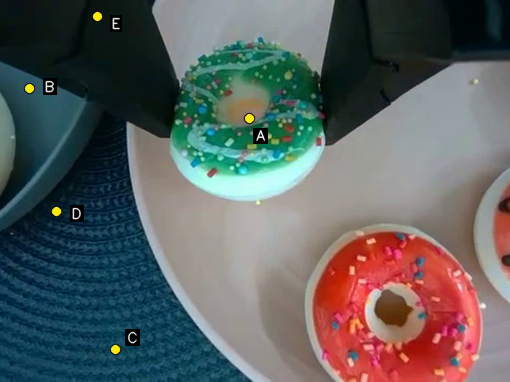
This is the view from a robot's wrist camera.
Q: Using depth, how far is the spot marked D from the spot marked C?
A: It comes to 60 mm.
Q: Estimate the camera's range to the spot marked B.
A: Roughly 147 mm from the viewpoint.
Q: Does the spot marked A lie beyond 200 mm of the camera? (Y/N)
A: N
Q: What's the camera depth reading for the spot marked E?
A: Roughly 68 mm.
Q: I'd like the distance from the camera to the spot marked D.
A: Around 145 mm.
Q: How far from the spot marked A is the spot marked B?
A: About 110 mm.
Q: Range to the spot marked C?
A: Looks like 133 mm.
